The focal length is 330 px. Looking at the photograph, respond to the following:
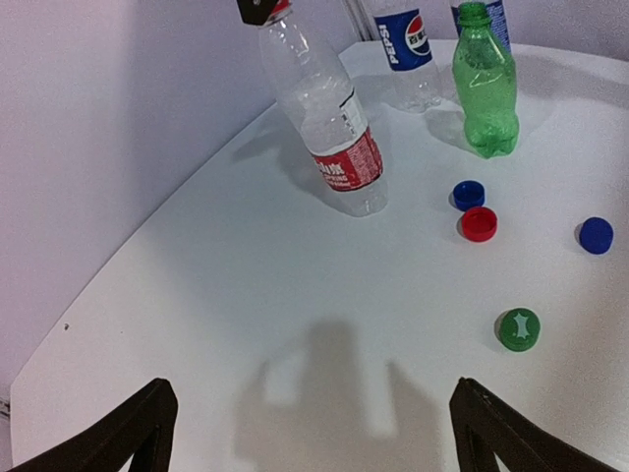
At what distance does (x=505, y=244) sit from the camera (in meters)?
0.25

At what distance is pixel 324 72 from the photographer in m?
0.23

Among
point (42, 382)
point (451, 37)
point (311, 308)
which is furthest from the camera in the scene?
point (451, 37)

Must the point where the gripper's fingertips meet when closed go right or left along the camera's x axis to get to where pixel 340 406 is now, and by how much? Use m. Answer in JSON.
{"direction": "right", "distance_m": 0.021}

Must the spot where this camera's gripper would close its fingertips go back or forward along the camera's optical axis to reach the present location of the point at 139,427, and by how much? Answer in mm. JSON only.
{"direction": "back", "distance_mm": 23}

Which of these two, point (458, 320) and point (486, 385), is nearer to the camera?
point (486, 385)

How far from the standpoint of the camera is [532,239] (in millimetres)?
238

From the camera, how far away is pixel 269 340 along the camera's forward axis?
0.29 meters

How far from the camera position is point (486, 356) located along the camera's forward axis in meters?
0.20

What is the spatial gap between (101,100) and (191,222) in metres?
0.26

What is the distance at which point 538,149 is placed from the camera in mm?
290

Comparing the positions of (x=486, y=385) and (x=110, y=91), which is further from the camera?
(x=110, y=91)

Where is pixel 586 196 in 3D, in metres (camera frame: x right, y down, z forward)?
(0.250, -0.032, 0.233)

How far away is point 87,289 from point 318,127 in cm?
51.2

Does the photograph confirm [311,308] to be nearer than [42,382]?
Yes

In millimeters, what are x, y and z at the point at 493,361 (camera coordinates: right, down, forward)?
(126, 90, 196)

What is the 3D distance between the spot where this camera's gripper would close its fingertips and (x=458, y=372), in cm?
15.7

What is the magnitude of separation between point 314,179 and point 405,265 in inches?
7.12

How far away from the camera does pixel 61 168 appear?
43.1 cm

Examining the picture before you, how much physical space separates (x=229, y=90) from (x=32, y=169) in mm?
381

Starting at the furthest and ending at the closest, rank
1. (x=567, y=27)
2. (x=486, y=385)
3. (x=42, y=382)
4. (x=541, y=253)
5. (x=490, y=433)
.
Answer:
(x=42, y=382), (x=567, y=27), (x=541, y=253), (x=486, y=385), (x=490, y=433)

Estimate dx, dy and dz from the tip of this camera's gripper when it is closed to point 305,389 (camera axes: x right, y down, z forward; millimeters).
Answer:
(-6, 73, 151)

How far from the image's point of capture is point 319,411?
22.7 centimetres

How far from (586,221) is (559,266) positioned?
0.158 ft

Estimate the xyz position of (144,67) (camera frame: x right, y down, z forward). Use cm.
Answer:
(-28.0, -27.3, 46.6)

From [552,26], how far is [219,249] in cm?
63.5

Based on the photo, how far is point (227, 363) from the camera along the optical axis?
290mm
